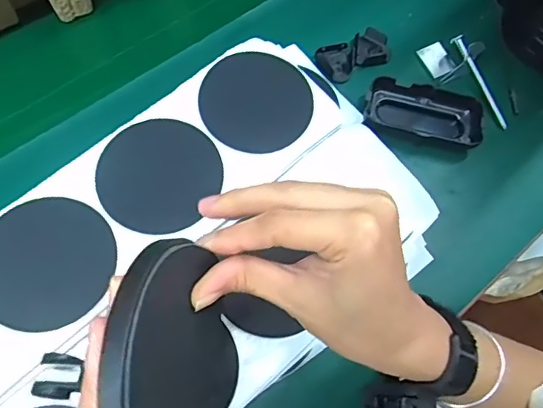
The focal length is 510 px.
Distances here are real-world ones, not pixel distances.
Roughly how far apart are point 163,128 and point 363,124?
17.5cm

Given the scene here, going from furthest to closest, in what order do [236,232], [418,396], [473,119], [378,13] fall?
[378,13], [473,119], [418,396], [236,232]

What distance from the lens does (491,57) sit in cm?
50.3

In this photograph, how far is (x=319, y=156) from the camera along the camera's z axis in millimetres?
430

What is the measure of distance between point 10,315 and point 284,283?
0.222 metres

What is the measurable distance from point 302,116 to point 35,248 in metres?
0.226

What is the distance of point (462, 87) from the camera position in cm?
50.5

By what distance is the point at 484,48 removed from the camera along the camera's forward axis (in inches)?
19.22

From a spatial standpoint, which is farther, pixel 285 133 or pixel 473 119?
pixel 473 119

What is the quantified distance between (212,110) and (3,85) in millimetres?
230

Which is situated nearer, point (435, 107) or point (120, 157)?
point (120, 157)

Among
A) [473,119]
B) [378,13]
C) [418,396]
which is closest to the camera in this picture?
[418,396]

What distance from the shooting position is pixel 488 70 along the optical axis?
0.488m

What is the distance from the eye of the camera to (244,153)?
1.371 feet

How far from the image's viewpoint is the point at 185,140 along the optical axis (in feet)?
1.369

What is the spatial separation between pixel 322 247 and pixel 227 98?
9.27 inches

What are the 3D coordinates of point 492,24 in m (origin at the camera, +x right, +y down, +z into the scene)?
(0.240, -0.194, 0.531)

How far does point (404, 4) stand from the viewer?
1.750 feet

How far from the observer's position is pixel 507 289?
0.689 meters

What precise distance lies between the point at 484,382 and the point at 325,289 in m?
0.188

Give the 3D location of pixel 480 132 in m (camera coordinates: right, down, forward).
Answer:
(0.192, -0.066, 0.456)

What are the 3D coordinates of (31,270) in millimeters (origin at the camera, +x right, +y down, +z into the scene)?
(-170, 46, 377)

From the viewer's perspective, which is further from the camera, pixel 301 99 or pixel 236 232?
pixel 301 99
